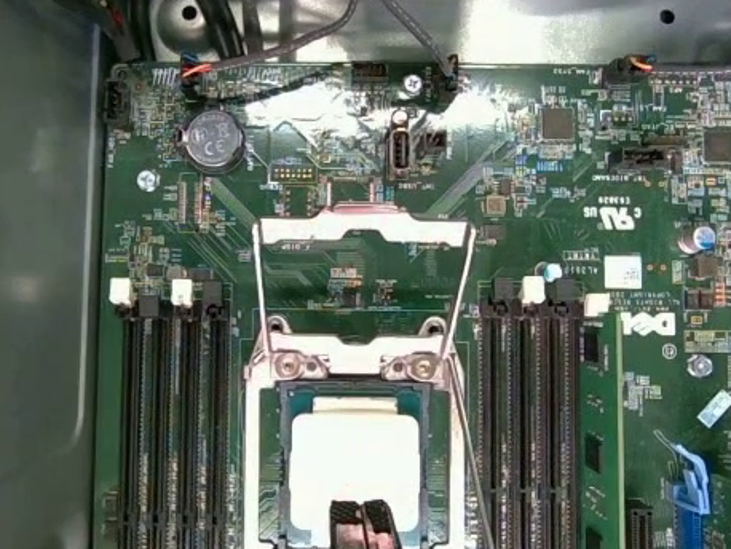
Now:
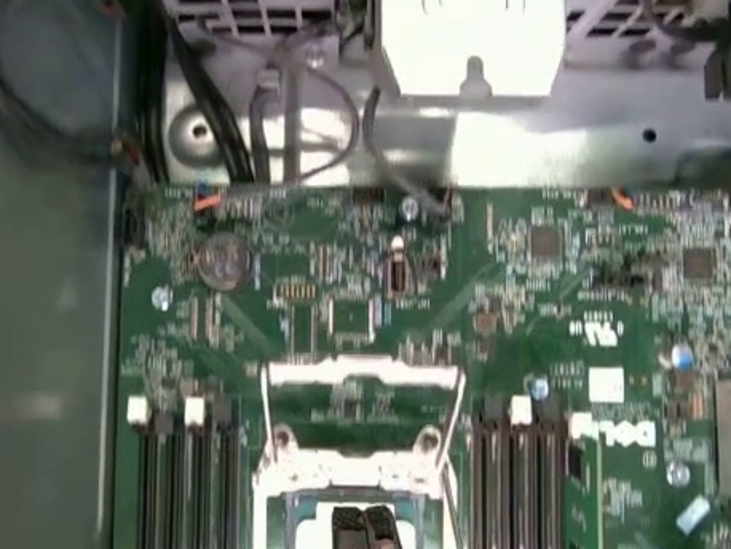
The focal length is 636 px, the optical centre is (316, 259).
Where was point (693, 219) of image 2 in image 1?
[715, 97]
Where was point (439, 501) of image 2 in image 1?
[445, 395]
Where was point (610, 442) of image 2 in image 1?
[627, 331]
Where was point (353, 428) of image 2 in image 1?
[352, 316]
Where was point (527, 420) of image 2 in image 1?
[539, 301]
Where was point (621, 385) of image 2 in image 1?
[639, 272]
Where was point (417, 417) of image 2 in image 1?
[421, 304]
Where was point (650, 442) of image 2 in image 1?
[670, 332]
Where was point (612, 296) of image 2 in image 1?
[628, 178]
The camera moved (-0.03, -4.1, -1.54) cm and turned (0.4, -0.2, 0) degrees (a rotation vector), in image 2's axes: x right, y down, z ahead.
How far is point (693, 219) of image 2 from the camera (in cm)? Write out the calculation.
Match in image 1: (715, 97)
Lens distortion: small
Without the rotation = (715, 97) rotated by (-0.4, 0.2, 0) degrees = (717, 101)
Disparity in y = 101 - 219 = -118 px
Pixels from centre = 101 - 259 = -158 px
Depth = (focal length × move down - pixels from centre × move ahead) / disparity = (636 × (-4.1) - (-158) × (-1.54)) / (-118) = (-2607.6 - 243.32) / (-118) = -2850.92 / (-118) = 24.2 cm
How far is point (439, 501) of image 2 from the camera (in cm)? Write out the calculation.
Match in image 1: (445, 395)
Lens distortion: small
Without the rotation = (445, 395) rotated by (-0.4, 0.2, 0) degrees = (448, 400)
Disparity in y = 400 - 501 = -101 px
Pixels from centre = 400 - 259 = 141 px
Depth = (focal length × move down - pixels from centre × move ahead) / disparity = (636 × (-4.1) - 141 × (-1.54)) / (-101) = (-2607.6 - (-217.14)) / (-101) = -2390.46 / (-101) = 23.7 cm
